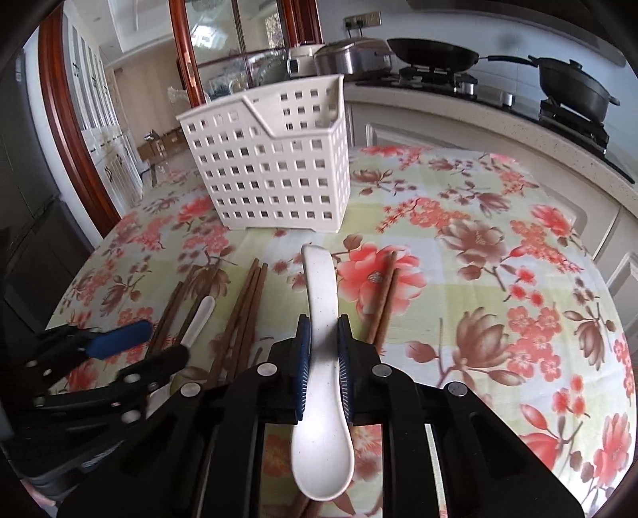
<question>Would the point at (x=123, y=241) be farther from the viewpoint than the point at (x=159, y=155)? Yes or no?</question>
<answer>no</answer>
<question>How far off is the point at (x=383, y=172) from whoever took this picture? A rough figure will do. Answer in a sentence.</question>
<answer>In this image, the depth of the point at (x=383, y=172) is roughly 336 millimeters.</answer>
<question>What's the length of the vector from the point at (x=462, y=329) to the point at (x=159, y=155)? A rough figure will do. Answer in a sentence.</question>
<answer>The point at (x=462, y=329) and the point at (x=159, y=155) sit about 5787 millimeters from each other.</answer>
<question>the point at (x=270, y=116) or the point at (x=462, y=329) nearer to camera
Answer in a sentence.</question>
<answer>Between the point at (x=270, y=116) and the point at (x=462, y=329), the one that comes first in depth is the point at (x=462, y=329).</answer>
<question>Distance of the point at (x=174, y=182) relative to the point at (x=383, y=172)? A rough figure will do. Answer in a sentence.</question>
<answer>The estimated distance from the point at (x=174, y=182) to the point at (x=383, y=172) is 442 millimeters.</answer>
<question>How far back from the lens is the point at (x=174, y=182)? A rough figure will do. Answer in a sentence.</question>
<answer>The distance between the lens and the point at (x=174, y=182) is 462 millimeters.</answer>
